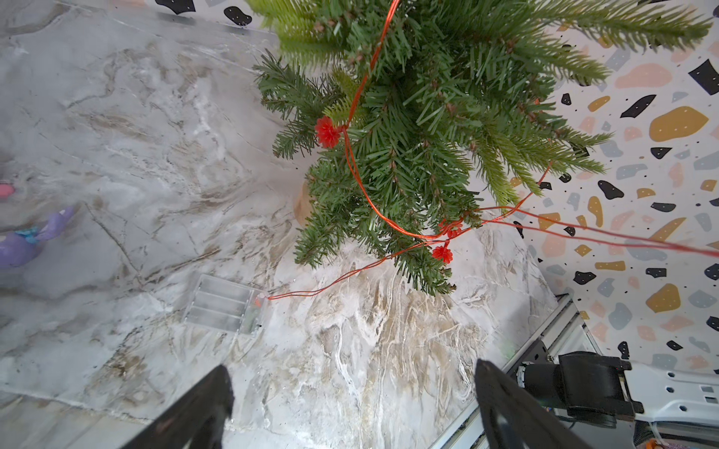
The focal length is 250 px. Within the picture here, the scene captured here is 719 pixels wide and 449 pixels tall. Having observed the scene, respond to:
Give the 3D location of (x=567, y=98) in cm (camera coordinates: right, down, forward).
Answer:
(48.5, -28.8, 57.6)

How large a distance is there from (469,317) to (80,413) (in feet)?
1.684

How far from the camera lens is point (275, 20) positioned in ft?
0.403

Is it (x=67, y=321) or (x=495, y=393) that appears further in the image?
(x=67, y=321)

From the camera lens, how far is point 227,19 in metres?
0.476

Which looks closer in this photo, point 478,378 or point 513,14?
point 478,378

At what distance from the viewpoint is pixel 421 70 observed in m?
0.152

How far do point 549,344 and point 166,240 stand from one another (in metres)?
0.722

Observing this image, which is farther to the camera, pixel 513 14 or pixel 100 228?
pixel 100 228

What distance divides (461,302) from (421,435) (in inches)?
8.38

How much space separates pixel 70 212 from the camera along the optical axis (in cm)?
26.0

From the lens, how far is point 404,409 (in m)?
0.349

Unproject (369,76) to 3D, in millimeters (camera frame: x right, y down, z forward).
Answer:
(7, -79, 136)

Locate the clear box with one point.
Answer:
(221,307)

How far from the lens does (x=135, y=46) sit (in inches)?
14.25

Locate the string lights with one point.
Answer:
(361, 187)

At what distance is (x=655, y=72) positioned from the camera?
0.476 m

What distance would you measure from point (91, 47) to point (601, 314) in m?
1.071

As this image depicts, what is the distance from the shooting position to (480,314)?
1.579 feet
